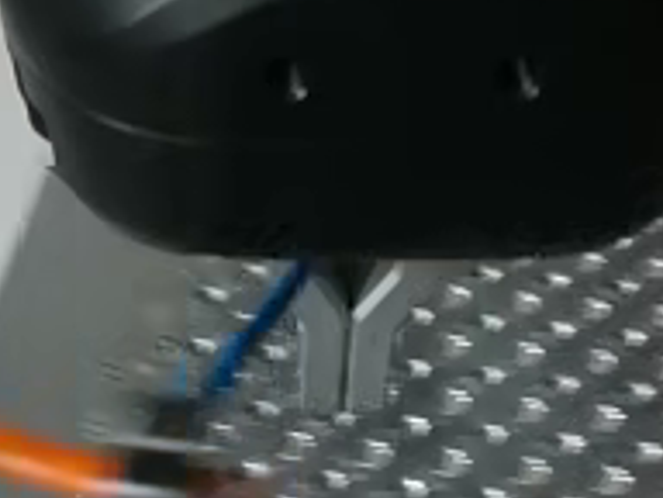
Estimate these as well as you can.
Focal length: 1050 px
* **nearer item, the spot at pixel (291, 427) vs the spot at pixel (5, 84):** The spot at pixel (291, 427).
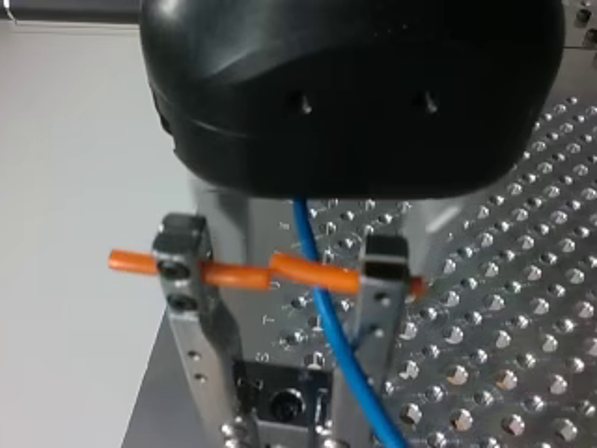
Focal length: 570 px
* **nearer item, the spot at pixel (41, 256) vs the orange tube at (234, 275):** The orange tube at (234, 275).
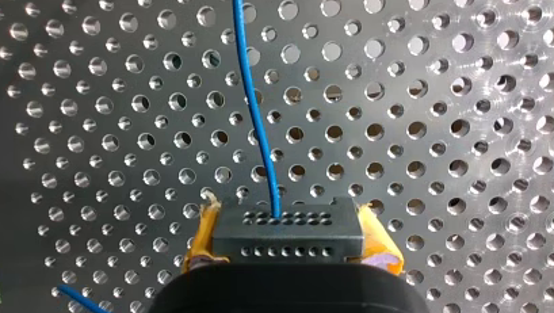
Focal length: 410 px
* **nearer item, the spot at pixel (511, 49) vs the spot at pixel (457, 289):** The spot at pixel (511, 49).
